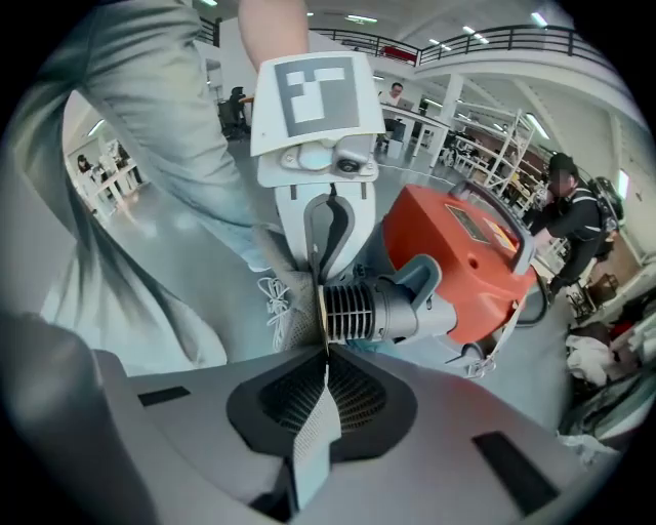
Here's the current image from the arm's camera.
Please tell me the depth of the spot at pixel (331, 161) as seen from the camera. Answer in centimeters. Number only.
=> 10.4
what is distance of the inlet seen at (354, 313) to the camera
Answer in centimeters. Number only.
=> 13.0
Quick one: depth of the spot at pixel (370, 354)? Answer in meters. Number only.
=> 0.086
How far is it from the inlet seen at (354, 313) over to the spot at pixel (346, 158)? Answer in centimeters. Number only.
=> 12.1
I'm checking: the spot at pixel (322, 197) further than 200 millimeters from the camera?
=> no
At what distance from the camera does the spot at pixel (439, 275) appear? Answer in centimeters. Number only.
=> 10.8
